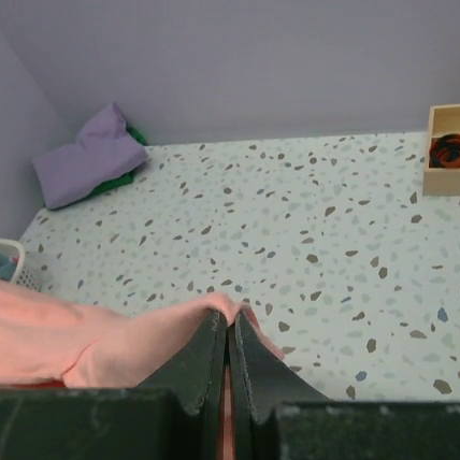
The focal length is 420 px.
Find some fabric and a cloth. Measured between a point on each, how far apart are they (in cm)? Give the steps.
Fabric: pixel (453, 151), depth ≈ 65.6 cm
Cloth: pixel (104, 153), depth ≈ 97.0 cm
Gap across the image ≈ 64.2 cm
Depth gap = 97.0 − 65.6 = 31.4 cm
Total distance = √(gap across the image² + depth gap²) = √(64.2² + 31.4²) = 71.5 cm
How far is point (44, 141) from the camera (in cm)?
107.1
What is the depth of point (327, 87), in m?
0.79
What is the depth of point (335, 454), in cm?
3.1
